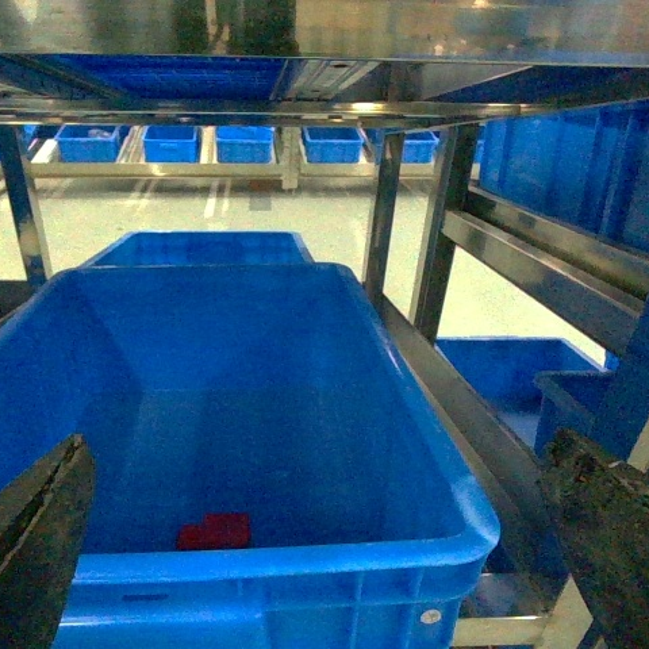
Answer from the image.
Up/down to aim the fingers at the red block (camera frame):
down
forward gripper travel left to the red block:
9in
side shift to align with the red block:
left by 2in
